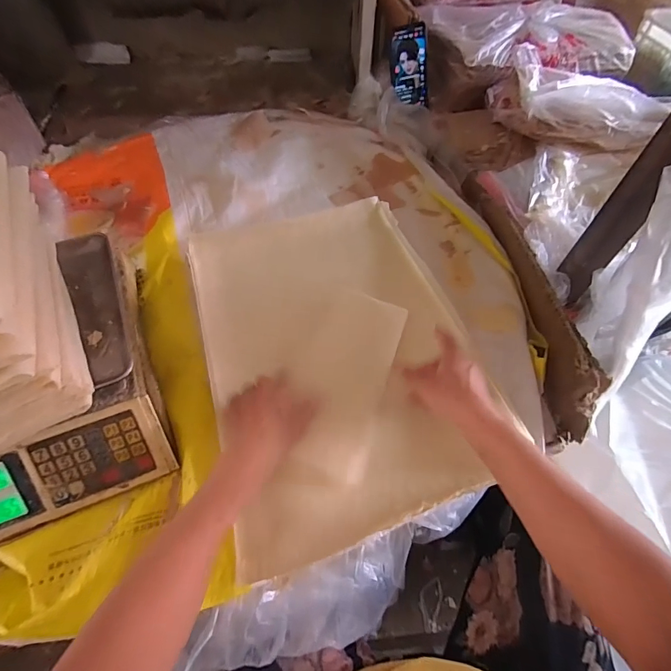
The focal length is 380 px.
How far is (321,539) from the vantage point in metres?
0.390

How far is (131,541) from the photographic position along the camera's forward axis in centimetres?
39.9

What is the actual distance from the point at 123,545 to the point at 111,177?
64.4cm

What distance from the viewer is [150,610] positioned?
279 millimetres

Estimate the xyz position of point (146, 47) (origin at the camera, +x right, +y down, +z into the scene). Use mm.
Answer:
(-519, -791, 1037)

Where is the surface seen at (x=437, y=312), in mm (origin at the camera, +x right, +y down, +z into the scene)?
(140, -31, 515)

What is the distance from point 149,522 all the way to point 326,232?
18.49 inches

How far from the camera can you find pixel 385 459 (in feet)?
1.425

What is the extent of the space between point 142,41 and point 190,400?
109.5 cm

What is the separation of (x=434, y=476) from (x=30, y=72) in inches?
53.49

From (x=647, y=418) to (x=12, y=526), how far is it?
0.826m

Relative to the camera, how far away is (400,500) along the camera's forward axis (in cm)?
40.4

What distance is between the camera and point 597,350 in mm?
460

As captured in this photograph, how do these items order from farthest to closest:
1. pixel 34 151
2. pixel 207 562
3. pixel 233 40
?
pixel 233 40
pixel 34 151
pixel 207 562

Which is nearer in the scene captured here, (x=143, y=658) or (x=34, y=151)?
(x=143, y=658)

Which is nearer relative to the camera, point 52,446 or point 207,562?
point 207,562

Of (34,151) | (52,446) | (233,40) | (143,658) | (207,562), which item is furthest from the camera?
(233,40)

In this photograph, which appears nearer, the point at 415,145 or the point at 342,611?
the point at 342,611

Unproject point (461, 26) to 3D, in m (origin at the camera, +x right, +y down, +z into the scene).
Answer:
(0.260, -0.635, 0.776)

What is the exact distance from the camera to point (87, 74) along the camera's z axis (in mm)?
1041

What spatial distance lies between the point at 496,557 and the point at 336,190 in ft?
2.115

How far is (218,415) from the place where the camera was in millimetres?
450

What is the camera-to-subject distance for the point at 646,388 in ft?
1.952
